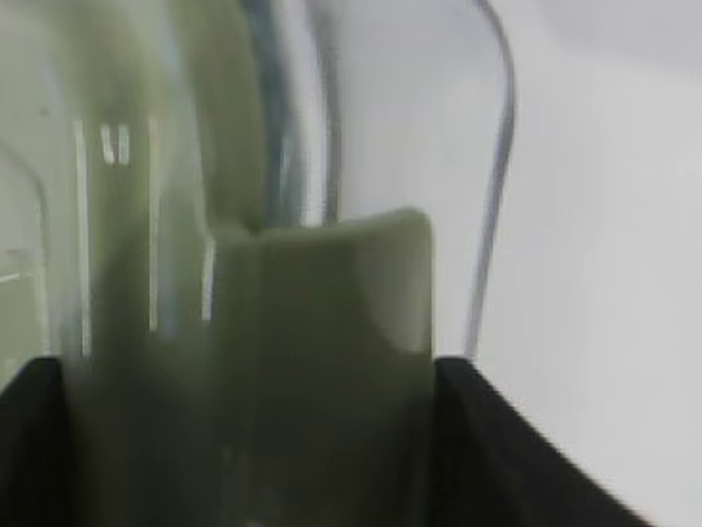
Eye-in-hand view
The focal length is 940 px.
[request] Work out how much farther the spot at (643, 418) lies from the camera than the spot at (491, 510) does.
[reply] 17.5cm behind.
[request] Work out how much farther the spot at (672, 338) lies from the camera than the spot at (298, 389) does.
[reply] 16.3cm behind.
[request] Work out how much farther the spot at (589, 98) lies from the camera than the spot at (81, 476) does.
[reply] 15.8cm behind.
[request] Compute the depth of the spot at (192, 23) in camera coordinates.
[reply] It's about 8.3cm away.
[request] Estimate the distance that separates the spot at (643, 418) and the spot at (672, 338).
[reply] That's roughly 2.5cm.
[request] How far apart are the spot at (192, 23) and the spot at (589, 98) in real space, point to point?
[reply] My estimate is 19.9cm.
